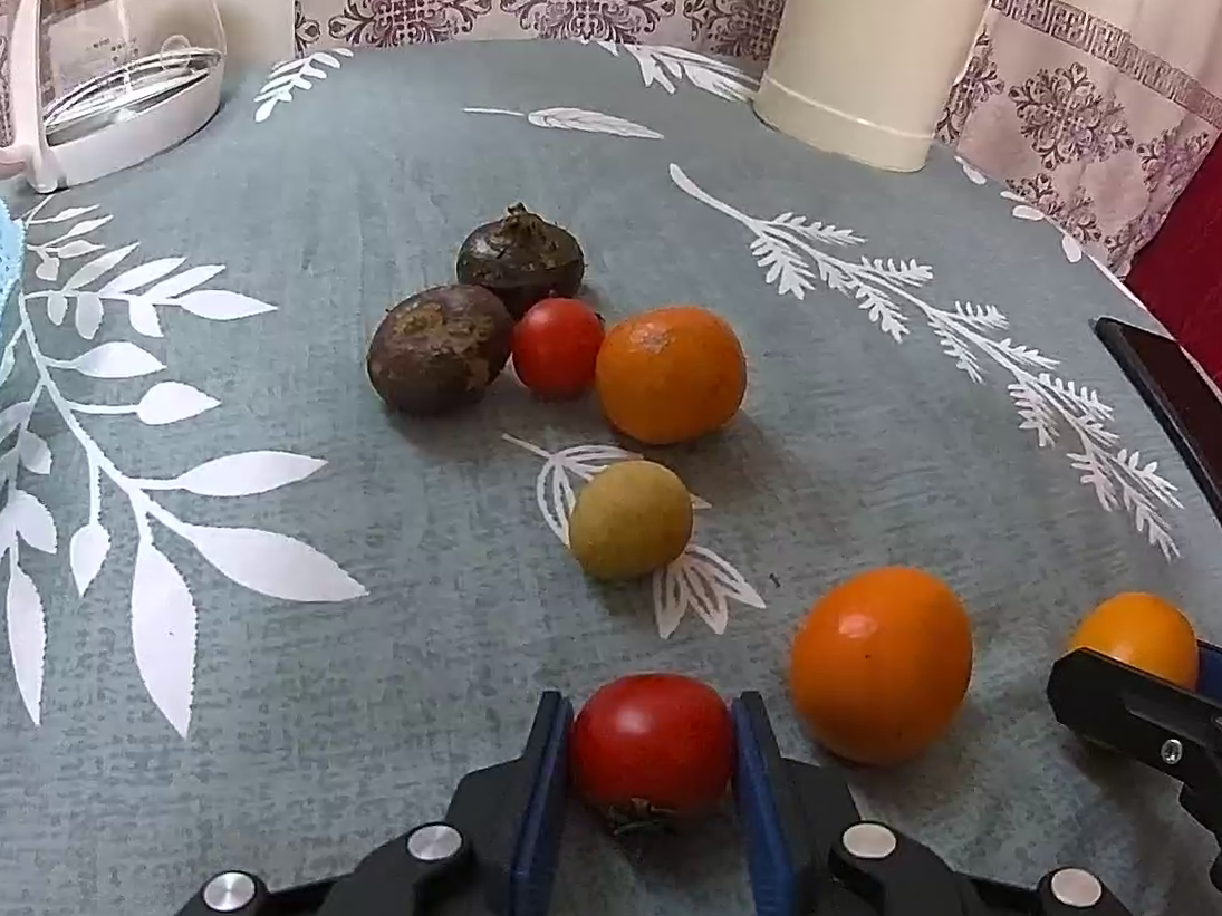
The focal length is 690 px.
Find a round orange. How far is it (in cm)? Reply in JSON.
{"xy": [879, 662], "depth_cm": 12.0}
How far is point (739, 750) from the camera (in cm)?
11.2
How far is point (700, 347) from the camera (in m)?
0.166
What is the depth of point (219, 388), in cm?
17.3
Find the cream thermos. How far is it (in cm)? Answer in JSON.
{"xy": [876, 0], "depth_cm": 29.5}
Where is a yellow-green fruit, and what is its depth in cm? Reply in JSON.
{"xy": [632, 520], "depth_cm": 14.4}
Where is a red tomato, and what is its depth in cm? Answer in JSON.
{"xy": [650, 755], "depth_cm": 10.8}
